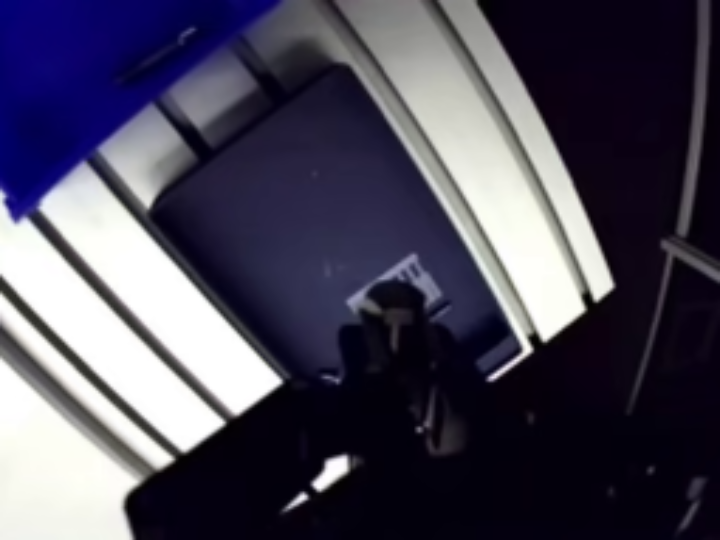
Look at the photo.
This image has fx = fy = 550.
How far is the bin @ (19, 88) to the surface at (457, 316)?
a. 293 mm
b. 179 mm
a

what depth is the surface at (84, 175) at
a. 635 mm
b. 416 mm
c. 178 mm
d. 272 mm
d

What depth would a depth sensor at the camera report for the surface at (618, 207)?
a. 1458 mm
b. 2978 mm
a

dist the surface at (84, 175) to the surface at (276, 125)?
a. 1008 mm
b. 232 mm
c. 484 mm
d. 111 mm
d

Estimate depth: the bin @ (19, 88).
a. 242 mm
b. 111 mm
a

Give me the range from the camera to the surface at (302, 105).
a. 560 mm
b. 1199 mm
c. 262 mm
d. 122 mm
c

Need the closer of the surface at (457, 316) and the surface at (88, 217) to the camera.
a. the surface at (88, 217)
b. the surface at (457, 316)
a

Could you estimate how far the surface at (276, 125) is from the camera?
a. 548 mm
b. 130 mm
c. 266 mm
c

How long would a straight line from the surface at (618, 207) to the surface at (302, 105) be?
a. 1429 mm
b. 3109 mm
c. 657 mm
a

